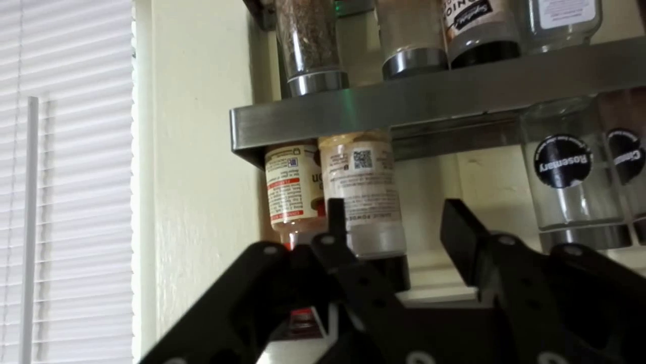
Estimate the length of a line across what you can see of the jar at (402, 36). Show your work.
True size: about 4.0 cm
Endpoints: (380, 39), (441, 33)
Size in the image = sqrt((441 - 380)^2 + (39 - 33)^2) = 61 px
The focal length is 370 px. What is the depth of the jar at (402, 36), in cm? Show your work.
Distance from the camera = focal length * true size / size in the image = 370 * 4.0 / 61 = 24.3 cm
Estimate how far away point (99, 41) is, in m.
0.444
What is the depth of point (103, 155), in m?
0.419
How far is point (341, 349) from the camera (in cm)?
8.3
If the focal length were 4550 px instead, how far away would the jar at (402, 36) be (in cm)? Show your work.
Distance from the camera = focal length * true size / size in the image = 4550 * 4.0 / 61 = 298.4 cm
